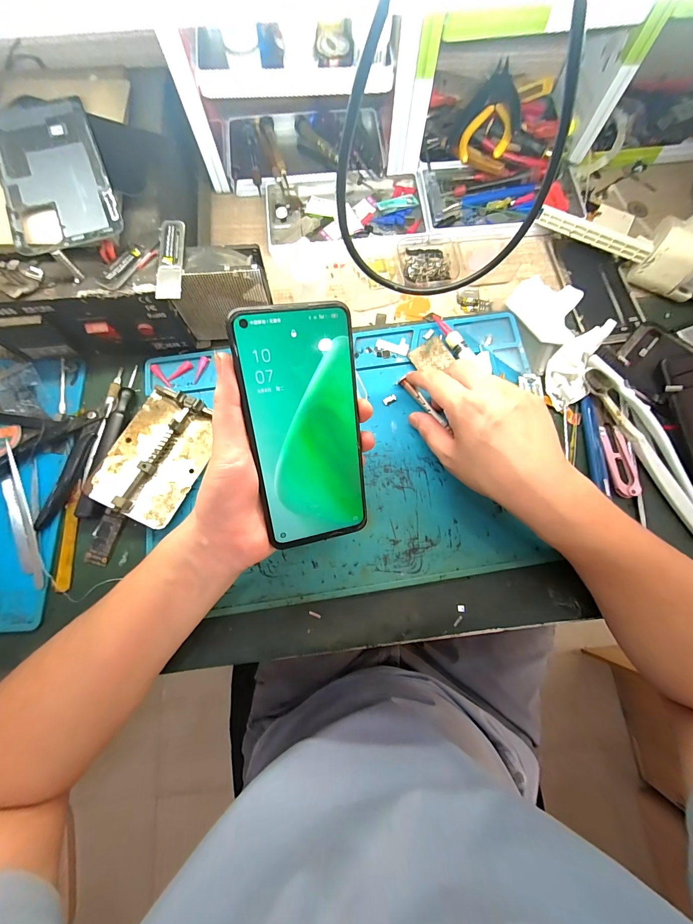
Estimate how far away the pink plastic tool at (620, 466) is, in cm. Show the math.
Edge pixels: (612, 427), (630, 498)
True size parallel to the image plane ≈ 6.8 cm
Apparent size = √((630 - 612)² + (498 - 427)²) = 73 px
Focal length ≈ 330 px
Depth = focal length · true size / apparent size = 330 · 6.8 / 73 = 30.7 cm
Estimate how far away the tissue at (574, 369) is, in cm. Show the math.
Edge pixels: (594, 327), (560, 411)
True size parallel to the image plane ≈ 9.0 cm
Apparent size = √((594 - 560)² + (411 - 327)²) = 91 px
Depth = focal length · true size / apparent size = 330 · 9.0 / 91 = 32.6 cm
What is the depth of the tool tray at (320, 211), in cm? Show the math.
Edge pixels: (267, 231), (393, 231)
True size parallel to the image plane ≈ 14.5 cm
Apparent size = 393 - 267 = 126 px
Depth = focal length · true size / apparent size = 330 · 14.5 / 126 = 38.0 cm
